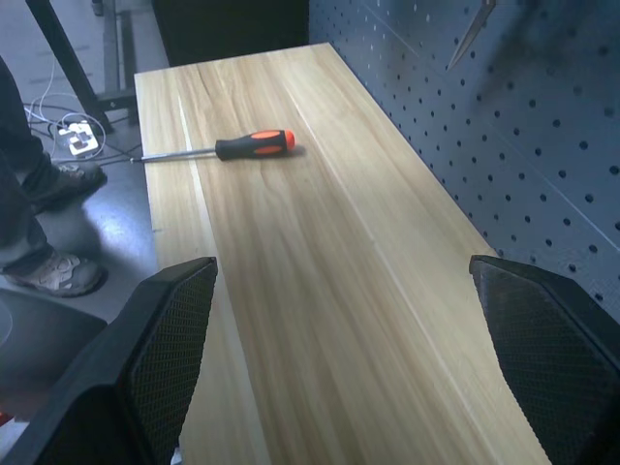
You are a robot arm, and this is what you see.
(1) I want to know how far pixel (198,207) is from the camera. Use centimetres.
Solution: About 37.8 centimeters.
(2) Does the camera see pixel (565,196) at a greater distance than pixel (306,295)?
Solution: No
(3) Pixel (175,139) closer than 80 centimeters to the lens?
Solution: Yes
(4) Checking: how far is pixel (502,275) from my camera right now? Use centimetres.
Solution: Its depth is about 8.8 centimeters.
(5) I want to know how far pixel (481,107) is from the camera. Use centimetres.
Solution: Its depth is about 31.5 centimeters.
